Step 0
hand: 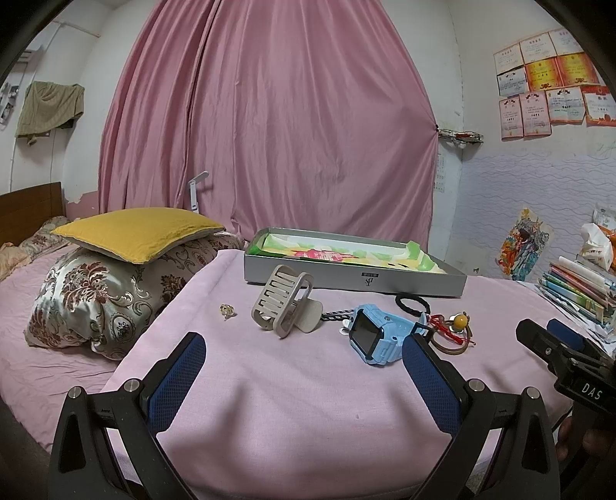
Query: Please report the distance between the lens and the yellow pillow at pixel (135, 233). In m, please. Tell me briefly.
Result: 0.465 meters or so.
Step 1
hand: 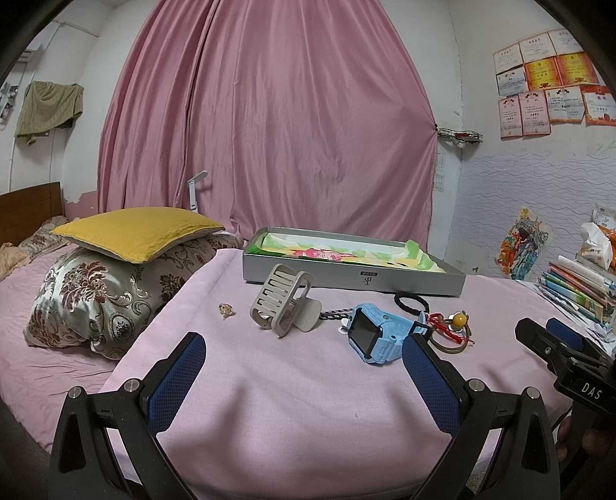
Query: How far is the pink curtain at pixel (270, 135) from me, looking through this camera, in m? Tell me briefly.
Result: Maybe 1.265 meters.
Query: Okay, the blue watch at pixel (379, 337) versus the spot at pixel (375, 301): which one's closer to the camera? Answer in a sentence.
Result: It looks like the blue watch at pixel (379, 337) is nearer.
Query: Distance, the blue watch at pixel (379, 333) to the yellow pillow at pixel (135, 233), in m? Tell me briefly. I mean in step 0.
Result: Somewhere around 0.568 meters.
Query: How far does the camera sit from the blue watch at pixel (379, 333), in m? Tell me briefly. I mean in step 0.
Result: 0.173 meters from the camera.
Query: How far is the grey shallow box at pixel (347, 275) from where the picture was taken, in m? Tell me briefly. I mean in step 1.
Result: Approximately 0.303 meters.
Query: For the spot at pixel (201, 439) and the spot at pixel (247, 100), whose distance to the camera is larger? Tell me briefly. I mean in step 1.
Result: The spot at pixel (247, 100).
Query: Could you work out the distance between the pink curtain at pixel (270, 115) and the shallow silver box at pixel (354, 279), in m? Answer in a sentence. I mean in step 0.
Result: I get 1.344 meters.
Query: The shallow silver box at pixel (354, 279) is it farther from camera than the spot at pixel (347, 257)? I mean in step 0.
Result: No.
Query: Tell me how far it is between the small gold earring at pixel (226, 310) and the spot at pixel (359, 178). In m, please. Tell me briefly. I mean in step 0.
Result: Straight line: 1.314 meters.
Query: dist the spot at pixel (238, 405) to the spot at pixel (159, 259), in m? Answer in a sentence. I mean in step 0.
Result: I get 0.583 meters.
